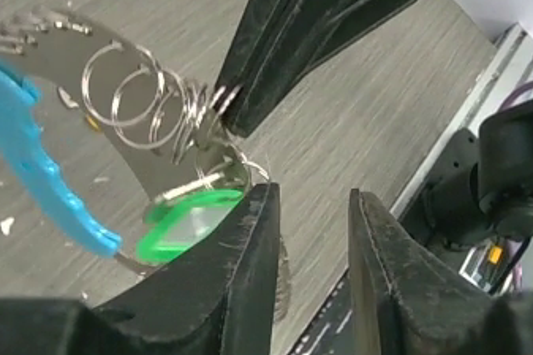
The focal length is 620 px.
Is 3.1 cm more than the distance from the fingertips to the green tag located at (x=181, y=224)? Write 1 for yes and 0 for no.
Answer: 0
